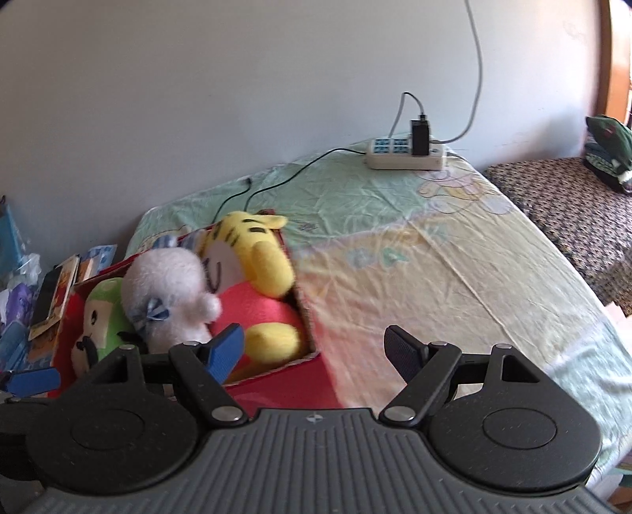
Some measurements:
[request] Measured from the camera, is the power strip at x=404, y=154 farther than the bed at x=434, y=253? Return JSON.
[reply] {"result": true}
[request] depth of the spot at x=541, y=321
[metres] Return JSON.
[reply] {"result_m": 0.29}
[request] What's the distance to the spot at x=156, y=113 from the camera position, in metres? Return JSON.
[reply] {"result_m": 0.52}
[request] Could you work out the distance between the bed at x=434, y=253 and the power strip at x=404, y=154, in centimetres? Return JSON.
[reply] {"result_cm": 25}
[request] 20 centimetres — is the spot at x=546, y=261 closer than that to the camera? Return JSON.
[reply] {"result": false}
